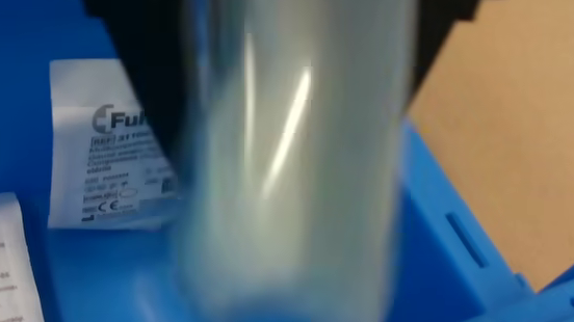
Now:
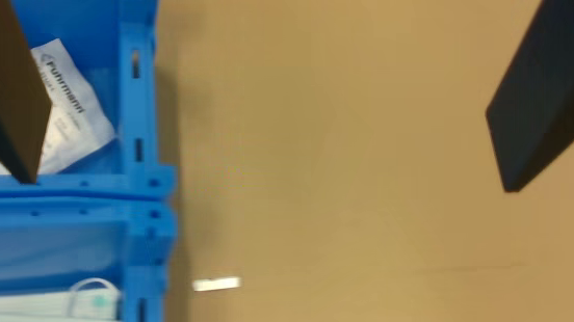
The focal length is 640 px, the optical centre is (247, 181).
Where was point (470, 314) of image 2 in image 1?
out of view
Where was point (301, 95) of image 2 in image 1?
[554, 109]
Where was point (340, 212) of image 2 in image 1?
out of view
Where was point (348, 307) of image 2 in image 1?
out of view
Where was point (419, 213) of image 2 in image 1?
out of view
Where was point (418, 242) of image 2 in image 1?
out of view
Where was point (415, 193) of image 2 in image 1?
out of view
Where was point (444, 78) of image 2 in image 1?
out of view
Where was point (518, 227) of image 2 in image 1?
out of view
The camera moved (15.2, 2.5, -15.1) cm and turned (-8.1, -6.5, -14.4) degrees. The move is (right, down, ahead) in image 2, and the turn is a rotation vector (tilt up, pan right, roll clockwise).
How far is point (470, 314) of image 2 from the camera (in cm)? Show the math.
Same point in image 1: out of view, so can't triangulate
Depth ~ 38.0 cm
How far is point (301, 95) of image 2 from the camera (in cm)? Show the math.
Same point in image 1: (554, 109)
Lens distortion: small
Without the rotation = (554, 109) rotated by (8.1, 6.5, 14.4) degrees = (676, 104)
Shift in x = 676 - 301 = 375 px
Pixels from centre = 676 - 247 = 429 px
Depth = (focal length * move right - pixels from centre * move ahead) / shift = (640 * 15.2 - 429 * (-15.1)) / 375 = (9728 - (-6477.9)) / 375 = 16205.9 / 375 = 43.2 cm
